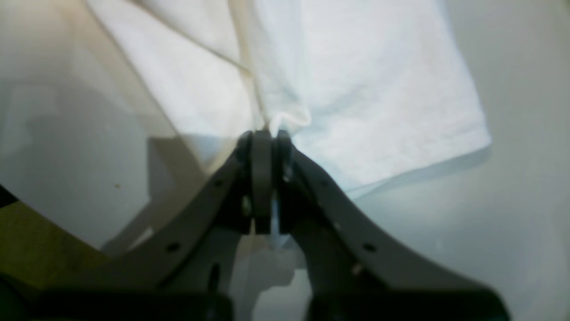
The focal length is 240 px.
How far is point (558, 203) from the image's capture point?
7.04 inches

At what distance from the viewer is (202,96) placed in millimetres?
123

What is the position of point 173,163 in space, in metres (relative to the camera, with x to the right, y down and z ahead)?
(-0.059, 0.001, 0.130)

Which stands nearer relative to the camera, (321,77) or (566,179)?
(321,77)

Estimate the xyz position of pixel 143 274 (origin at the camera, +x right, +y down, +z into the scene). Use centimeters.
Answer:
(-2.8, 2.3, 4.9)

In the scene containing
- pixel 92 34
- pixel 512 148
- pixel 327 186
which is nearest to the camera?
pixel 327 186

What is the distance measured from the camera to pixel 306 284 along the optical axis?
16.2 cm

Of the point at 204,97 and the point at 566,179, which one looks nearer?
the point at 204,97

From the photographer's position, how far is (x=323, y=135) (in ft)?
0.418

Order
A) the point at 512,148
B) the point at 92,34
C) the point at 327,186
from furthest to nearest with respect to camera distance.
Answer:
the point at 512,148 > the point at 92,34 > the point at 327,186

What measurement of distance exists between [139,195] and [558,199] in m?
0.286

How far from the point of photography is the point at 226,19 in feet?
0.383

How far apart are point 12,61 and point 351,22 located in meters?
0.161

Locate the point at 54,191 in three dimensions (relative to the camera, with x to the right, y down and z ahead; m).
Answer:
(-0.118, 0.015, 0.123)

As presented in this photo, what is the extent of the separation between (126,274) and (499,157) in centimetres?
21.1

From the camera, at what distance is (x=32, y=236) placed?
0.415 feet

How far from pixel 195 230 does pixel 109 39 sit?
0.355ft

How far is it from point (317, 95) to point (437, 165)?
9.5 centimetres

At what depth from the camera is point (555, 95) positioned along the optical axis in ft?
0.521

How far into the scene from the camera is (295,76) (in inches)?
4.73

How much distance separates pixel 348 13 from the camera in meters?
0.122

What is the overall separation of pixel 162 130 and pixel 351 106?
0.098 metres

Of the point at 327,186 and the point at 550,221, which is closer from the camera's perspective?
the point at 327,186
